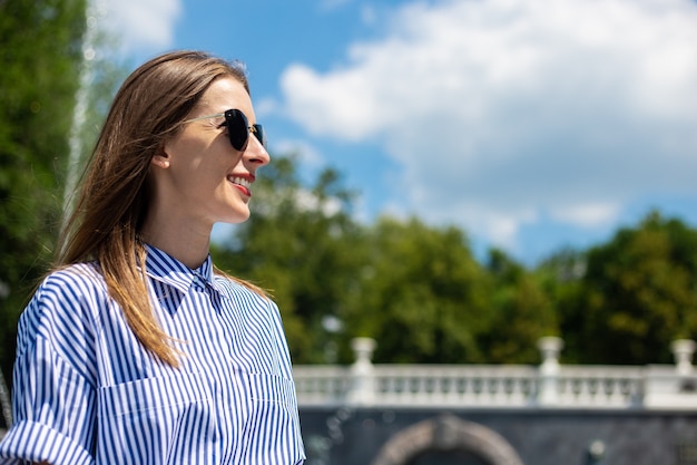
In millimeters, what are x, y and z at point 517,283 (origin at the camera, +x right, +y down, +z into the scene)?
(6724, 2041, 38438)

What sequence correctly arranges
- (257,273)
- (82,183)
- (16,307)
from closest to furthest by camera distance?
(82,183)
(16,307)
(257,273)

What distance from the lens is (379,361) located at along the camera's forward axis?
30.1 metres

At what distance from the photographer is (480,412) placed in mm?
19000

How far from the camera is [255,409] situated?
1.72 meters

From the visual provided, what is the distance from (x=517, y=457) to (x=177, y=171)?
1803 centimetres

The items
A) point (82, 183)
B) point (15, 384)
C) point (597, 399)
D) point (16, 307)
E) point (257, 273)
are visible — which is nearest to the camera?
point (15, 384)

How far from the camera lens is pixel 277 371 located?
1.85 metres

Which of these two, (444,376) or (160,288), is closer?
(160,288)

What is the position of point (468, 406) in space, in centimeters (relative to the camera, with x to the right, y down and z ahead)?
(237, 343, 1906)

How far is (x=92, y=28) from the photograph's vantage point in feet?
53.5

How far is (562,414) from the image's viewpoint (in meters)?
18.7

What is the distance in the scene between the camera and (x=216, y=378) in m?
1.65

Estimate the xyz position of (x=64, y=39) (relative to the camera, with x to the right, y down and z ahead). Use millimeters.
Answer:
(-4561, -3088, 15461)

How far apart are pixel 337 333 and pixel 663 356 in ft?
36.3

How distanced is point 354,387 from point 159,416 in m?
18.1

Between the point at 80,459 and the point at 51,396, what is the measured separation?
110 millimetres

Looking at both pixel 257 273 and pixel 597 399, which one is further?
pixel 257 273

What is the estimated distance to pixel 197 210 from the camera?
1791mm

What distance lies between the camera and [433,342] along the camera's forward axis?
29828 millimetres

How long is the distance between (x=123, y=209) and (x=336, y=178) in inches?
1304

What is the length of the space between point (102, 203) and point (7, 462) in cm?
49

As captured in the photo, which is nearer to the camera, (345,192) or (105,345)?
(105,345)
